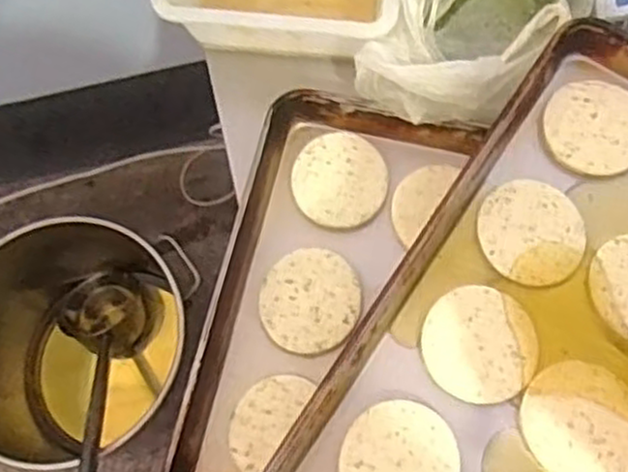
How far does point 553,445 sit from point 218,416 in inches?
11.28

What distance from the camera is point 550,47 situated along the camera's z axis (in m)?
0.68

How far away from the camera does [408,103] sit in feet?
2.30

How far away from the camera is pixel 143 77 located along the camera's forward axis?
138.7 cm

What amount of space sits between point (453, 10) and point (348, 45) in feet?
0.37

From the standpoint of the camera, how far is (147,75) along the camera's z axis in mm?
1368

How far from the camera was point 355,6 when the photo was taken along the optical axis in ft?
2.60

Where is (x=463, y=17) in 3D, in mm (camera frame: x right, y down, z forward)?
(150, -219, 743)

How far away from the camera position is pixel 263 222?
28.97 inches

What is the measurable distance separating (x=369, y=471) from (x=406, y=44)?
37.1 centimetres

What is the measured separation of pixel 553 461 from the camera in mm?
612

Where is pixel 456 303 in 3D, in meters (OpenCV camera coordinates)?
(0.121, 0.056, 0.644)

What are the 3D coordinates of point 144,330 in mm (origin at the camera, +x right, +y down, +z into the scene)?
(-320, 175, 1470)

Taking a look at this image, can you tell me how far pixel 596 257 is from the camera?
65.5cm

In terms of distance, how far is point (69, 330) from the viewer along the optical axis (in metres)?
1.44

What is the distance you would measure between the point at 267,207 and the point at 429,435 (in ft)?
0.86

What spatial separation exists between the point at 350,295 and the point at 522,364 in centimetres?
16.3

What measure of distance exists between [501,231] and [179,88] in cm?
94.7
